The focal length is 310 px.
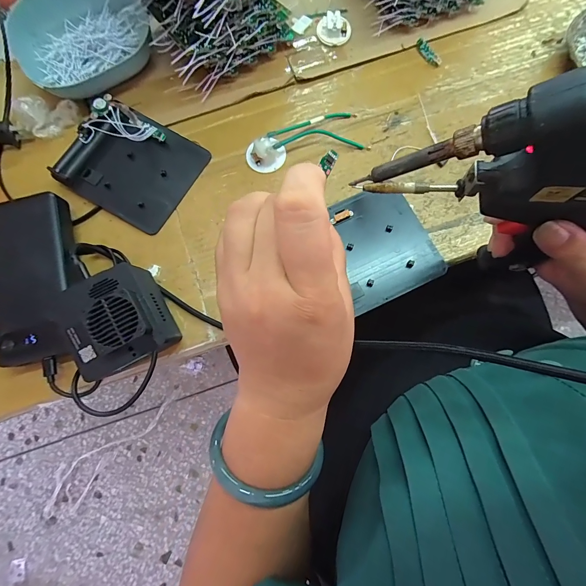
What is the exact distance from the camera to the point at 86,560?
0.89 metres

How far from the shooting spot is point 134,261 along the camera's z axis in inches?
12.38

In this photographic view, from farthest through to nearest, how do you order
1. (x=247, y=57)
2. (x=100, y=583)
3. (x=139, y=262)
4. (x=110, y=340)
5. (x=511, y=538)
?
(x=100, y=583), (x=247, y=57), (x=139, y=262), (x=110, y=340), (x=511, y=538)

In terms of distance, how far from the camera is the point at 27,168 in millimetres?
348

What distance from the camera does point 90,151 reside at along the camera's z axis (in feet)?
1.06

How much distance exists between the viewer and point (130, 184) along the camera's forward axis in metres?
0.33

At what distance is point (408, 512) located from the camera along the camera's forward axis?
0.449 ft

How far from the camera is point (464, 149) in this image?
0.14 m

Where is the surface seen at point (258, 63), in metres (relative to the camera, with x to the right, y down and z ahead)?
(-0.040, -0.264, 0.359)

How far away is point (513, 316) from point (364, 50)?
1.116 ft

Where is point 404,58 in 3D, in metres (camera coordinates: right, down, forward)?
(0.131, -0.275, 0.366)

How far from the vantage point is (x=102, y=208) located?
1.073 ft

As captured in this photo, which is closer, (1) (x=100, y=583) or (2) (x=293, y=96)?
(2) (x=293, y=96)

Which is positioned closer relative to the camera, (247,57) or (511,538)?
(511,538)

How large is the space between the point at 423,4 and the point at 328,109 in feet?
0.52

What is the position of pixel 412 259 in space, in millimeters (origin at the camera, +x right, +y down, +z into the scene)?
(116, -32, 303)

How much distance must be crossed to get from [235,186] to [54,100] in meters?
0.22

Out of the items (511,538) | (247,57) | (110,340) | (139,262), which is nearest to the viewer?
(511,538)

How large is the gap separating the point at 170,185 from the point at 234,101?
124mm

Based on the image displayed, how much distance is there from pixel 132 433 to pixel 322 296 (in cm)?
109.3

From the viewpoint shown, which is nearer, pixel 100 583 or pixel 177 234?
pixel 177 234

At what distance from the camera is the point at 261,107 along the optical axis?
356mm

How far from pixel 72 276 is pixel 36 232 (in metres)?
0.06
